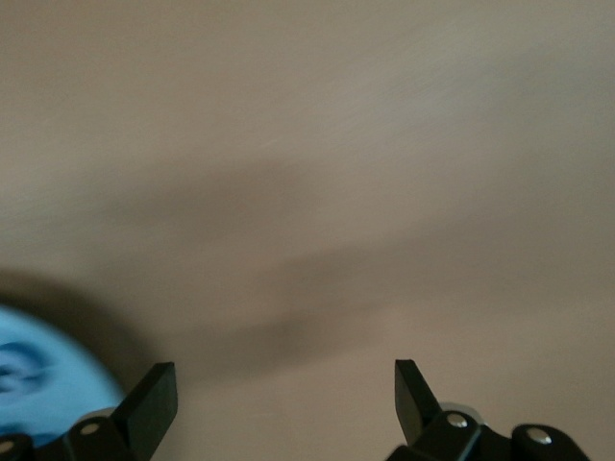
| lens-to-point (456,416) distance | 10 centimeters |
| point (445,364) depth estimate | 23 centimeters |
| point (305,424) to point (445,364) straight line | 10 centimeters |
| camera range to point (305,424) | 23 centimeters |
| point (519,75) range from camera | 20 centimeters |
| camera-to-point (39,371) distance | 20 centimeters |
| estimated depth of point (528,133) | 21 centimeters |
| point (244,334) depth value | 21 centimeters |
